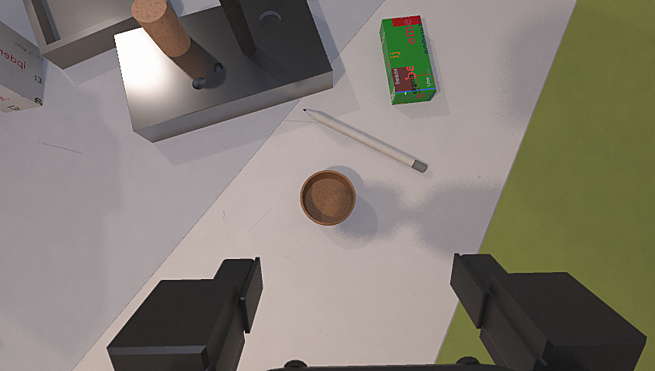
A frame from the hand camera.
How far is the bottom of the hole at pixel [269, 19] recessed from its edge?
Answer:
4 millimetres
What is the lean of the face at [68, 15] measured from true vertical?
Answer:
90 degrees
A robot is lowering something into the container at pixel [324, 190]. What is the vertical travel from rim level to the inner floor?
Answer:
14 millimetres
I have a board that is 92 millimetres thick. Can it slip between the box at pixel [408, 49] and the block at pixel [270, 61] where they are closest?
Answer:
no
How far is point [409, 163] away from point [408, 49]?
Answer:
90 millimetres
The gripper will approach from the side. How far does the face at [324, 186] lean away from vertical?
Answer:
90 degrees
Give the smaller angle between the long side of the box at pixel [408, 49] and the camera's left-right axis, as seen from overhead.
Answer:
83 degrees
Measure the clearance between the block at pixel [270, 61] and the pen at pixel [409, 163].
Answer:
12 millimetres
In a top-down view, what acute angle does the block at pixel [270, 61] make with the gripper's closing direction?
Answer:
17 degrees
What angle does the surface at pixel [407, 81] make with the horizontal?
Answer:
0 degrees
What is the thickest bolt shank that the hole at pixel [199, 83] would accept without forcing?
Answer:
10 millimetres
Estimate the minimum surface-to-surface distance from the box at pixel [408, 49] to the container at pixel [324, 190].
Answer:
75 millimetres
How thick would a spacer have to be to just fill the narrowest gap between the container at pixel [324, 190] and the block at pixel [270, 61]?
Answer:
69 millimetres
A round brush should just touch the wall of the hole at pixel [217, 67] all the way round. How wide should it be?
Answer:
8 millimetres
